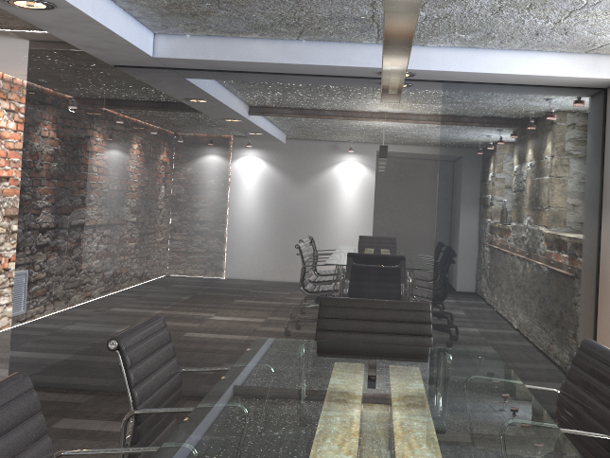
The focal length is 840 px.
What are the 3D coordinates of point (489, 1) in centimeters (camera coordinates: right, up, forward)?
(81, 100, 359)

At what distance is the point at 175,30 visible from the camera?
4703 millimetres

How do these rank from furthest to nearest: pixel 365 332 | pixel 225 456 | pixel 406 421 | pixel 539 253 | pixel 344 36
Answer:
pixel 539 253
pixel 344 36
pixel 365 332
pixel 406 421
pixel 225 456

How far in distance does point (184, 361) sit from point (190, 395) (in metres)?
0.21

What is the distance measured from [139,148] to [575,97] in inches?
106

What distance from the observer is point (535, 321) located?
506 cm

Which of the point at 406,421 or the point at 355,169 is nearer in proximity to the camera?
the point at 406,421

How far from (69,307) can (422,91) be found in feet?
8.40

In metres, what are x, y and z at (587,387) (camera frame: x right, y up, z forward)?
(0.85, -0.48, 2.52)

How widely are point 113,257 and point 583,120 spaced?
301cm

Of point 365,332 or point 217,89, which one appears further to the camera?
point 217,89

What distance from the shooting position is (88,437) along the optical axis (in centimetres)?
432

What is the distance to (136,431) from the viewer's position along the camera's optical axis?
2.34 m

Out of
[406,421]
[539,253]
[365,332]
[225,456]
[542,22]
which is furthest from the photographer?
[539,253]

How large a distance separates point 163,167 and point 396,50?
11.0ft

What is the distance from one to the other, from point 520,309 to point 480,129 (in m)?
1.12

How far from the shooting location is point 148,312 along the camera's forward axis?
17.3ft

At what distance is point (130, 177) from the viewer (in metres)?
5.27

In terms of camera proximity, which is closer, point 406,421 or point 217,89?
point 406,421

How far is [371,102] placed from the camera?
5128 millimetres

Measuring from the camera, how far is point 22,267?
5.35 meters

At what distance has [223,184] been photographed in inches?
206

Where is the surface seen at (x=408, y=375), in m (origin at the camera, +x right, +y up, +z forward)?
(0.32, -0.46, 2.64)
